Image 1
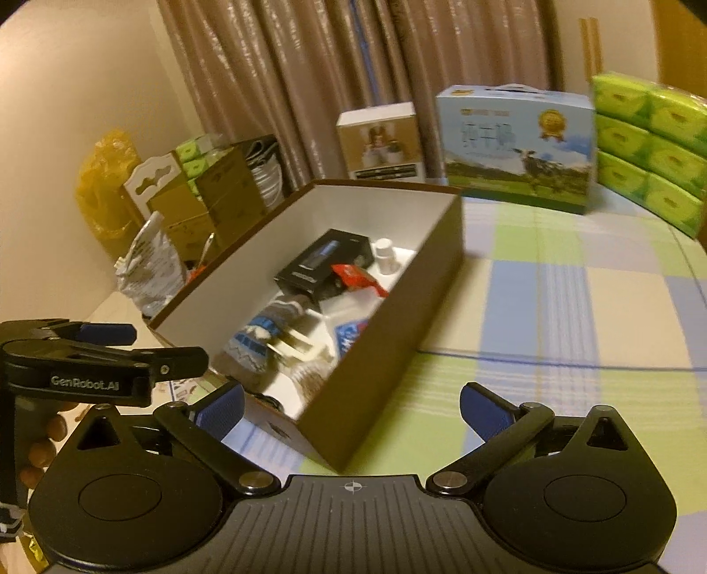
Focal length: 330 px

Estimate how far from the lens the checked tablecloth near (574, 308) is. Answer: The depth is 13.5 inches.
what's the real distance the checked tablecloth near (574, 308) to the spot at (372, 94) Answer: About 49.7 inches, straight-line.
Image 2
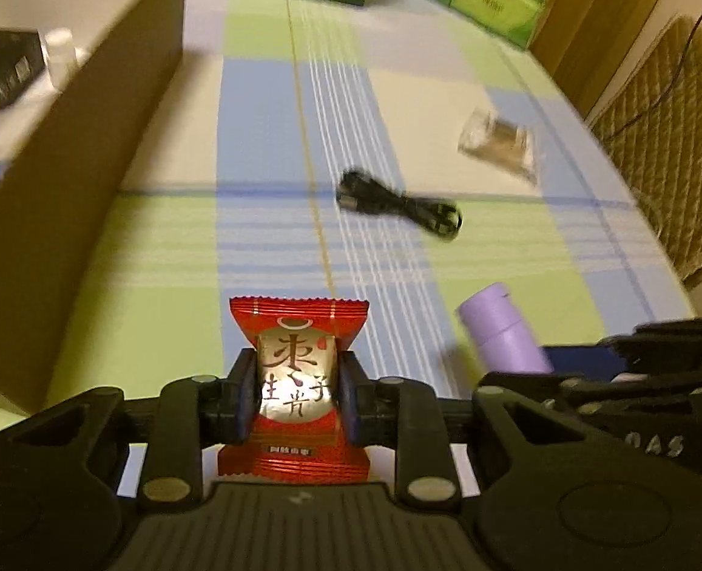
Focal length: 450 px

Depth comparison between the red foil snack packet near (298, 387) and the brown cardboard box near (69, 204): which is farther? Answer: Probably the brown cardboard box.
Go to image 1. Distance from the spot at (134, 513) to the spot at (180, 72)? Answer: Around 79.8 inches, point to point.
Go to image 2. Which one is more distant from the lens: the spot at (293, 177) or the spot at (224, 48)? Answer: Farther: the spot at (224, 48)
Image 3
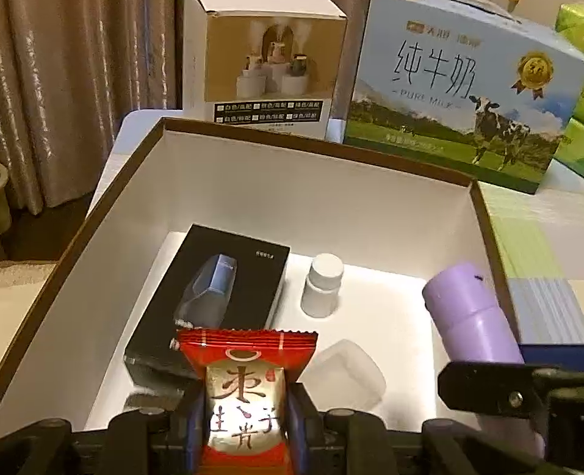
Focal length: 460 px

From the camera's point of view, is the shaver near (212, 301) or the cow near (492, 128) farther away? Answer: The cow.
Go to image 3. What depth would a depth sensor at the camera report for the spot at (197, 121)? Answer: I'd estimate 12.7 inches.
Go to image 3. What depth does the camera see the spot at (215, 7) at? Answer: Roughly 13.7 inches.
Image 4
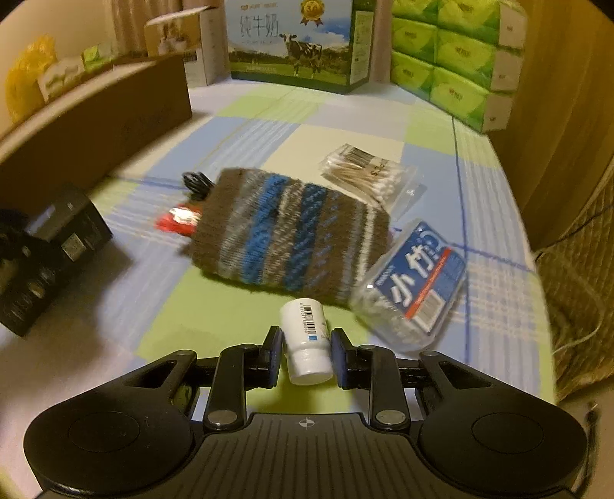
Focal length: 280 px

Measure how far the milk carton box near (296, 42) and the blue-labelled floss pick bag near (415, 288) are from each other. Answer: My estimate is 18.8 inches.
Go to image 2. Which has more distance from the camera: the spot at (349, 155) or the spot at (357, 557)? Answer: It's the spot at (349, 155).
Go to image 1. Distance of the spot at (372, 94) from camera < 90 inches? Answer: Yes.
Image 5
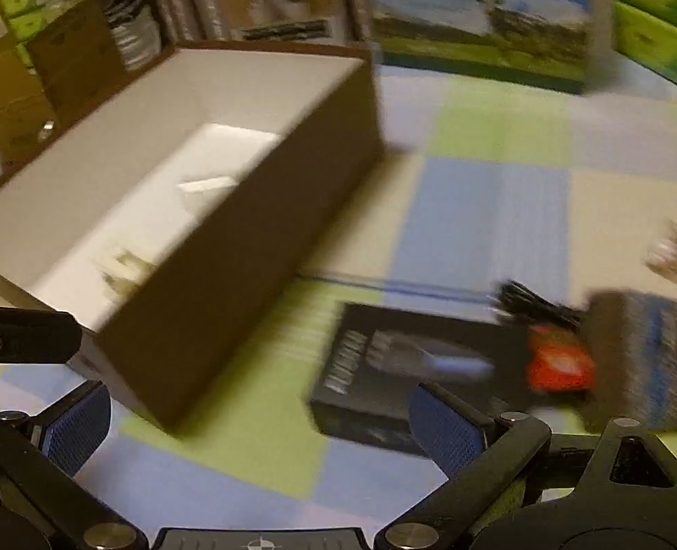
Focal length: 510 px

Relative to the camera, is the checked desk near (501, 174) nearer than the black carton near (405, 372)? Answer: No.
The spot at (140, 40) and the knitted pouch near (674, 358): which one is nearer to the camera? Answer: The knitted pouch near (674, 358).
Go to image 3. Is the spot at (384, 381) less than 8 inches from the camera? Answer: No.
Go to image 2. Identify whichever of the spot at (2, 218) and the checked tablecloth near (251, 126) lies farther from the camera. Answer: The checked tablecloth near (251, 126) lies farther out.
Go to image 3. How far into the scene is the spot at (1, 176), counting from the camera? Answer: That's 47.6 inches.
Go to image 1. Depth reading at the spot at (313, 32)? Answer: Roughly 42.6 inches from the viewpoint.
